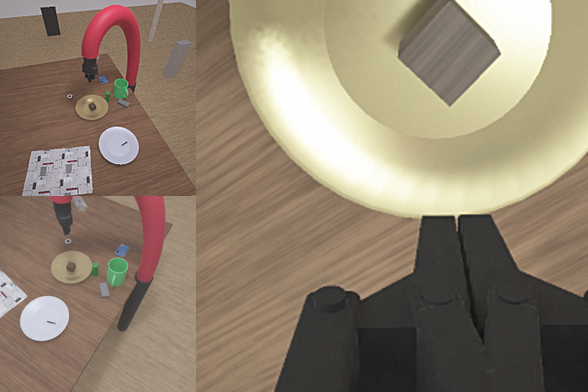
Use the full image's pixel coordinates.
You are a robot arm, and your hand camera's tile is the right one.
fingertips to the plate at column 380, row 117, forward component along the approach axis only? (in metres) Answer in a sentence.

The approach depth from the fingertips to the plate at column 380, row 117 is about 0.220 metres.

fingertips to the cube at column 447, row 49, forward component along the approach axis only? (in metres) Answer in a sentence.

The approach depth from the fingertips to the cube at column 447, row 49 is about 0.184 metres.

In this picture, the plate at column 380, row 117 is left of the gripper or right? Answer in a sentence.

The side of the gripper that the plate at column 380, row 117 is on is the left.

